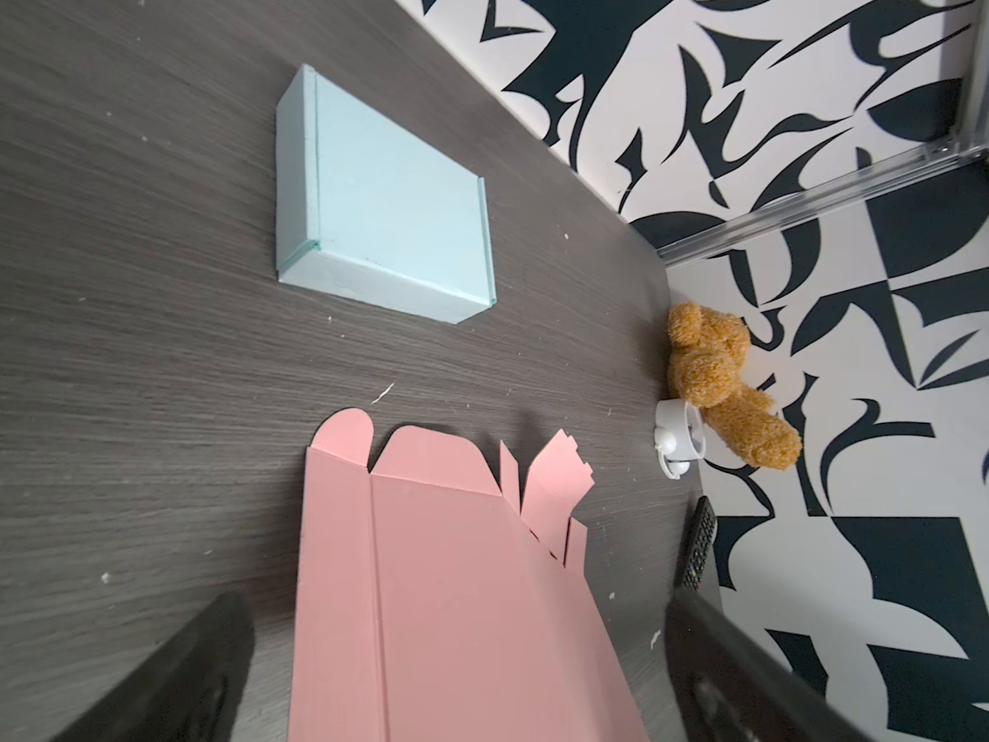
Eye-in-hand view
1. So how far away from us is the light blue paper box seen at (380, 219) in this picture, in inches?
10.2 in
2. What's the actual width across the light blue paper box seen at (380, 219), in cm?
15.4 cm
